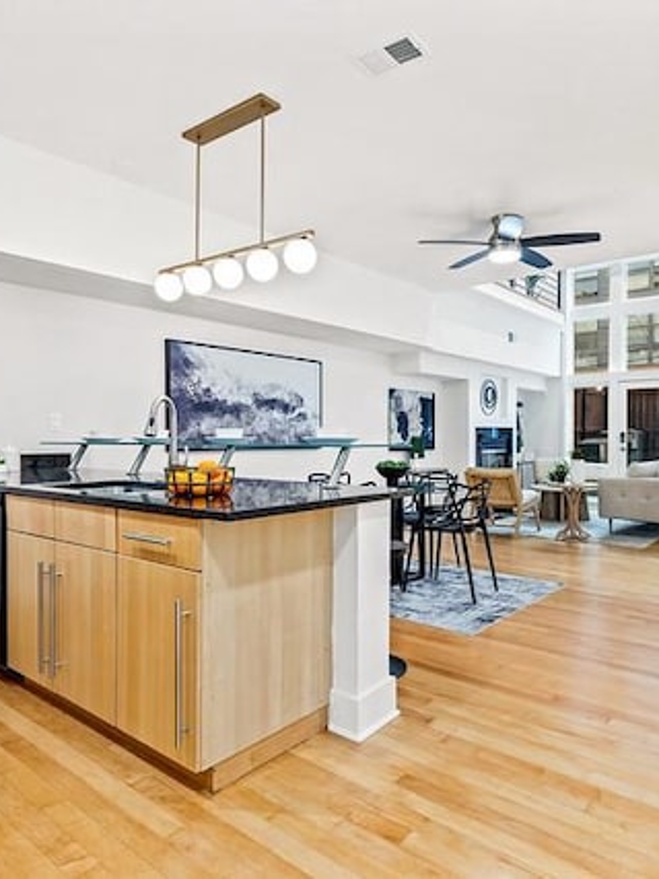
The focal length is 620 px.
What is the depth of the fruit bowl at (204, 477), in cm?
232.8
